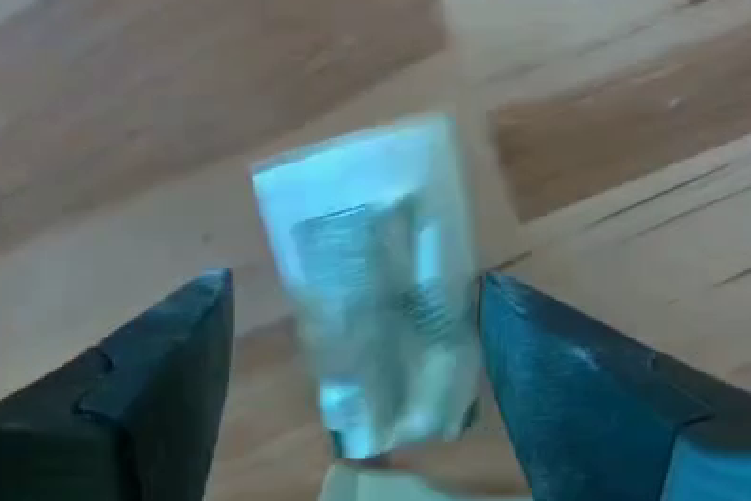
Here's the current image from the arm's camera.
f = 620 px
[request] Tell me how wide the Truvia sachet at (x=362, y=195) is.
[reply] ~3.3 centimetres
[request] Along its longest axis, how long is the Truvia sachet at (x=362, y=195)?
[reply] ~5.9 centimetres
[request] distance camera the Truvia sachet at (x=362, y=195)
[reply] ~10.4 centimetres
